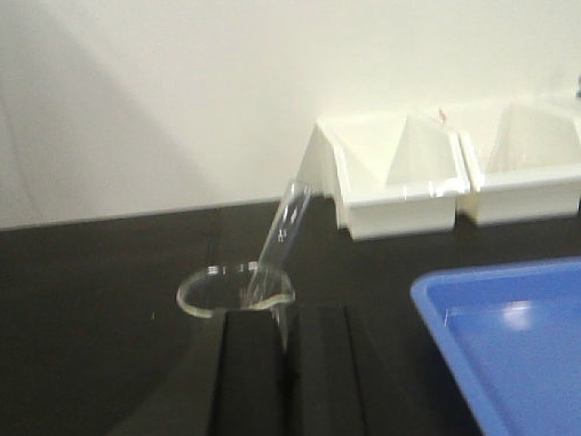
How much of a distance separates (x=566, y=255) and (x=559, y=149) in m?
0.190

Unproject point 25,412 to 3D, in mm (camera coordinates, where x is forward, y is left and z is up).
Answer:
(443, 206, -151)

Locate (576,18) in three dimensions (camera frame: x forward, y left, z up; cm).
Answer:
(85.1, -43.1, 30.0)

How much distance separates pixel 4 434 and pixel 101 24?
0.584 m

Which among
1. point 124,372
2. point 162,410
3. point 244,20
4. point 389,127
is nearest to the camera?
point 162,410

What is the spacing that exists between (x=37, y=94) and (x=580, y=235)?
755 mm

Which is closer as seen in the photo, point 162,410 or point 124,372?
point 162,410

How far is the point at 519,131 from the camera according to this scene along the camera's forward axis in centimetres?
84.4

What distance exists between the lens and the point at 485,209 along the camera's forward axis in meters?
0.708

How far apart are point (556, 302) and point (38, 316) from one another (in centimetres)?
51.1

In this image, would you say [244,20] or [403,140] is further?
[403,140]

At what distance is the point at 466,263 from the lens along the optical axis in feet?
2.015

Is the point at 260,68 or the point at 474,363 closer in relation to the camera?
the point at 474,363

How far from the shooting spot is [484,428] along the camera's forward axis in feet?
1.098

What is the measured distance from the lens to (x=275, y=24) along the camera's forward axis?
820mm

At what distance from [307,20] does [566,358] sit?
582 mm

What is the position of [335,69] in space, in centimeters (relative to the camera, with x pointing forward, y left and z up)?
(84.7, -6.8, 22.5)

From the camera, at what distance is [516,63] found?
0.866 metres

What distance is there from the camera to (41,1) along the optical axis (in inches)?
31.02

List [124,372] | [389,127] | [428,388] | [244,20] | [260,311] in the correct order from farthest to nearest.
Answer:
1. [389,127]
2. [244,20]
3. [124,372]
4. [428,388]
5. [260,311]

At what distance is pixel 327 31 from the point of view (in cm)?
82.8

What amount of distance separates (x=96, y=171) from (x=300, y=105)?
331 millimetres

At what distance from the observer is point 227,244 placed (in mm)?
738
